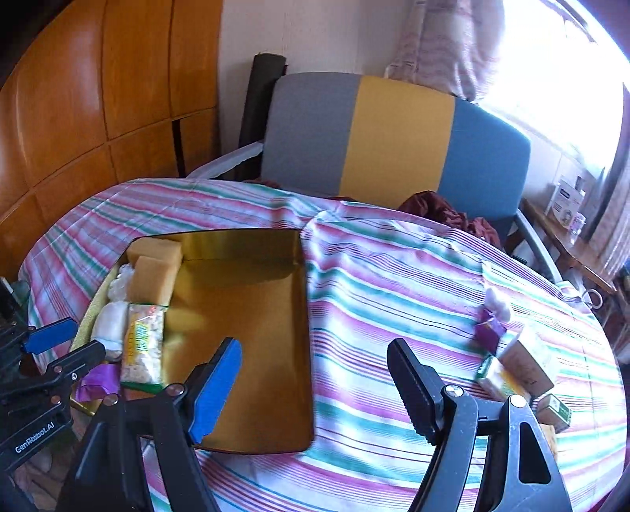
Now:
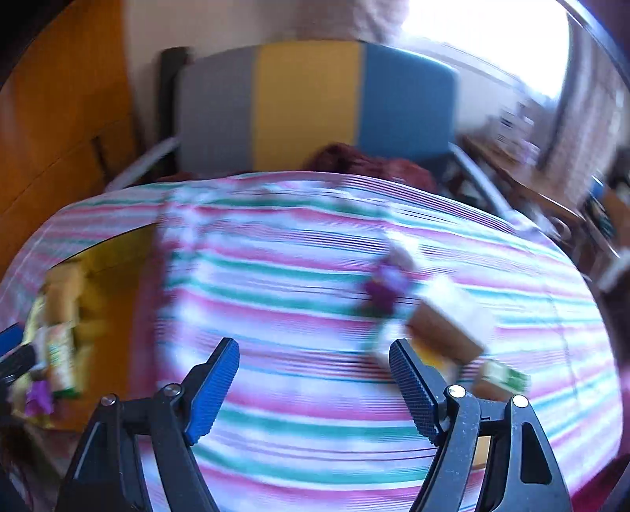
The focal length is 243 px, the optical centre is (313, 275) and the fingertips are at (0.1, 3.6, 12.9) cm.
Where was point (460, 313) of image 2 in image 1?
[538, 357]
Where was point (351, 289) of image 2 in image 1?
[463, 329]
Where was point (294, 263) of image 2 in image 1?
[420, 299]
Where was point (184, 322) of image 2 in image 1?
[335, 336]
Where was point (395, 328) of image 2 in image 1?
[496, 364]
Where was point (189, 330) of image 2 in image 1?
[339, 344]
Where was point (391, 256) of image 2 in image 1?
[490, 306]
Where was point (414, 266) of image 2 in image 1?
[508, 318]
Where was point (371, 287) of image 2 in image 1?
[480, 330]
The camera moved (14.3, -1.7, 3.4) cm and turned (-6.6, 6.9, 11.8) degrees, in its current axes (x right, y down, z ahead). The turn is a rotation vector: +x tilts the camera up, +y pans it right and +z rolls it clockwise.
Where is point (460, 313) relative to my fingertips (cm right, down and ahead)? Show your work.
Same point in image 1: (538, 357)
Lens distortion: too large to triangulate
Depth by eye ≈ 21.5 cm
Right of the camera ≈ 15.2 cm
Down from the camera ≈ 4.0 cm
Offset = (right, down, depth) - fingertips = (15.2, 4.0, 21.5) - (0.1, 3.6, 12.9) = (15.1, 0.4, 8.6) cm
Would closing now pinch that exact spot? no
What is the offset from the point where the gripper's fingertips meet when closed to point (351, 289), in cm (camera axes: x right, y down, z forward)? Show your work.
Same point in image 1: (463, 329)
Lens distortion: too large to triangulate
Depth by eye ≈ 29.4 cm
Right of the camera = (x - centre x) · depth / focal length = (351 - 313) · 29.4 / 243 = 4.6 cm
Down from the camera = (y - centre y) · depth / focal length = (289 - 275) · 29.4 / 243 = 1.7 cm
Offset = (right, down, depth) - fingertips = (4.6, 1.7, 29.4) - (0.1, 3.6, 12.9) = (4.5, -1.9, 16.5) cm
Would closing now pinch that exact spot? no
